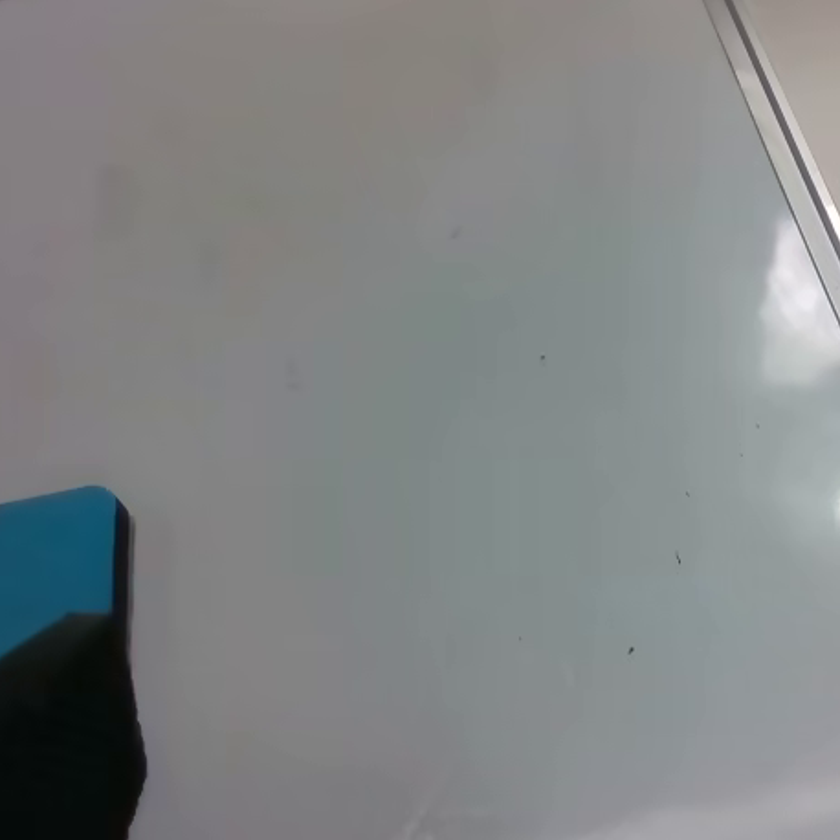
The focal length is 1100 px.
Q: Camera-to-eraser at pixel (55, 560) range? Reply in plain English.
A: In camera coordinates, the eraser at pixel (55, 560) has a depth of 15 inches.
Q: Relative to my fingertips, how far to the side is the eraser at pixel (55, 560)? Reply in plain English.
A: Seen from the wrist camera, the eraser at pixel (55, 560) is offset from the fingertips by 7 inches left.
